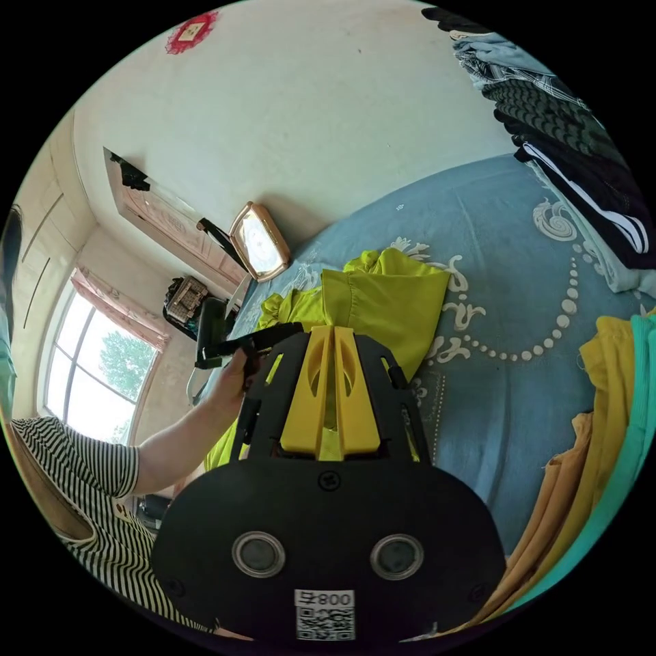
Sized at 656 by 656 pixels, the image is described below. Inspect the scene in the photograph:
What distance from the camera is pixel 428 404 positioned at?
7.99 inches

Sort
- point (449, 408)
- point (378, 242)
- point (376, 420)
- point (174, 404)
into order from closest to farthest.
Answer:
point (376, 420), point (449, 408), point (378, 242), point (174, 404)

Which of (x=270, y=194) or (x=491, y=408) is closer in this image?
(x=491, y=408)

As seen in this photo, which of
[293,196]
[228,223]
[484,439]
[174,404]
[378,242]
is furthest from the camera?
[174,404]

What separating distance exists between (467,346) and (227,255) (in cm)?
189.1

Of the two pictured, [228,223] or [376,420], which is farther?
[228,223]

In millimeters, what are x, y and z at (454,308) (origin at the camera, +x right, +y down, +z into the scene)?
(175, -34, 238)

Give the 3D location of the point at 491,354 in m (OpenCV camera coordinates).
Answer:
(0.185, 0.026, 0.174)

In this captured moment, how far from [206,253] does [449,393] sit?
2.192 metres

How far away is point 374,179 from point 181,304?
244.2 cm

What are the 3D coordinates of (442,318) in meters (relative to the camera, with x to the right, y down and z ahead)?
(0.158, -0.020, 0.246)

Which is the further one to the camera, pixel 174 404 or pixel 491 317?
pixel 174 404

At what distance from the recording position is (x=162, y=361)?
2359 mm

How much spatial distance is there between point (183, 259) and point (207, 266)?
30.7 cm

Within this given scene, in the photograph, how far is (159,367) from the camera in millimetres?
2329

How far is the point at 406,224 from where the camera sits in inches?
15.87

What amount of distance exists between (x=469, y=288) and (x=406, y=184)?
0.506m

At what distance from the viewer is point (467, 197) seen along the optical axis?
0.296 metres

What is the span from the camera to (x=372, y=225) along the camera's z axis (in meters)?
0.513

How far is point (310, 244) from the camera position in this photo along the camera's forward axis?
0.834m

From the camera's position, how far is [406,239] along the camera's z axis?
37.9 cm

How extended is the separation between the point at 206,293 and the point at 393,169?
8.151 feet

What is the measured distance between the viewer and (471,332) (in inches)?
8.07
